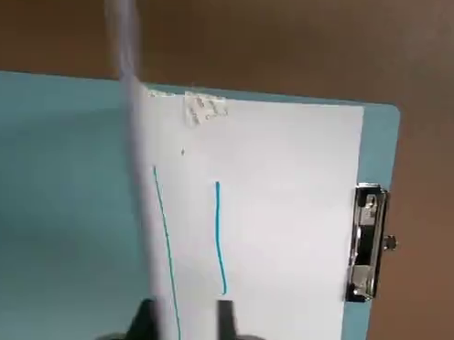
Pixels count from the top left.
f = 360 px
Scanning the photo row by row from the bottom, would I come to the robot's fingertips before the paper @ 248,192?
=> Yes
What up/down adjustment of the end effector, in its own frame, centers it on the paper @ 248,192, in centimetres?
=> 4.6 cm up
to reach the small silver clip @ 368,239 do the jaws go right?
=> Yes
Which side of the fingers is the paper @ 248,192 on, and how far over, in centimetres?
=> 3.6 cm to the right
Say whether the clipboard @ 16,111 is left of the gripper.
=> Yes
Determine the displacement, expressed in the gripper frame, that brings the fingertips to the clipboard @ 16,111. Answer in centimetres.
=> 11.9 cm to the left; 10.1 cm up; 8.6 cm forward
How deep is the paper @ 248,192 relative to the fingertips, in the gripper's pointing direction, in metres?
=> About 0.114 m
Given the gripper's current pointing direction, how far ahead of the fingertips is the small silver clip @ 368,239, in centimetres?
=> About 13.4 cm
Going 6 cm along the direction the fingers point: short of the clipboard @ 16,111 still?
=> Yes
